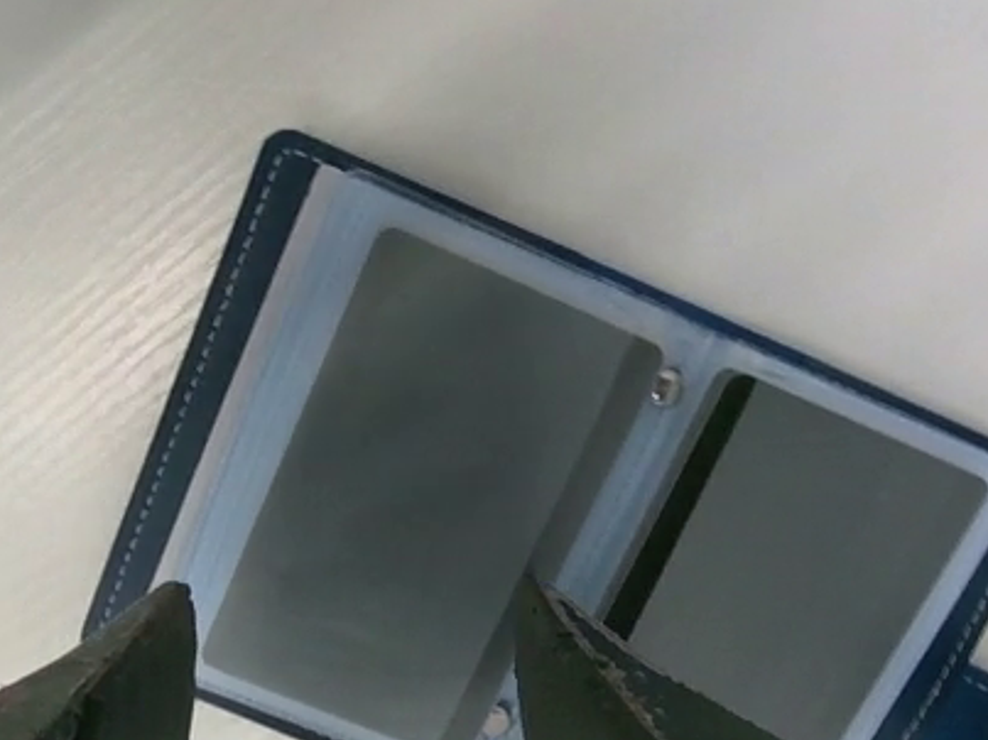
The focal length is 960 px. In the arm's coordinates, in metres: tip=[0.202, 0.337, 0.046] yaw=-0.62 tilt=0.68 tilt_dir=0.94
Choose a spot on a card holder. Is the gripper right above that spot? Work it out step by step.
Card holder: pixel (332, 241)
Going straight down, the gripper lands at: (356, 553)
Offset right in the image: about -0.004 m
Offset up in the image: about 0.056 m
Image right, in the arm's axes = (cos(yaw), sin(yaw)) = (cos(-0.62), sin(-0.62)) = (0.814, -0.581)
Image up, in the arm's axes = (-sin(yaw), cos(yaw)) = (0.581, 0.814)
Move = offset right * image right + offset up * image up = -0.004 * (0.814, -0.581) + 0.056 * (0.581, 0.814) = (0.029, 0.048) m
Target = tip + move = (0.202, 0.337) + (0.029, 0.048) = (0.231, 0.385) m
Length of the move = sqrt(0.029^2 + 0.048^2) = 0.056 m
Lined up (within 0.02 m)? 0.056 >= 0.02, so no
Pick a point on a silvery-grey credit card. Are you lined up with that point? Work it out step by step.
Silvery-grey credit card: pixel (418, 488)
Going straight down, the gripper lands at: (356, 553)
Offset right in the image: about 0.012 m
Offset up in the image: about 0.013 m
Image right, in the arm's axes = (cos(yaw), sin(yaw)) = (cos(-0.62), sin(-0.62)) = (0.814, -0.581)
Image up, in the arm's axes = (-sin(yaw), cos(yaw)) = (0.581, 0.814)
Move = offset right * image right + offset up * image up = 0.012 * (0.814, -0.581) + 0.013 * (0.581, 0.814) = (0.017, 0.004) m
Target = tip + move = (0.202, 0.337) + (0.017, 0.004) = (0.219, 0.341) m
Length of the move = sqrt(0.017^2 + 0.004^2) = 0.017 m
Lined up (within 0.02 m)? 0.017 < 0.02, so yes
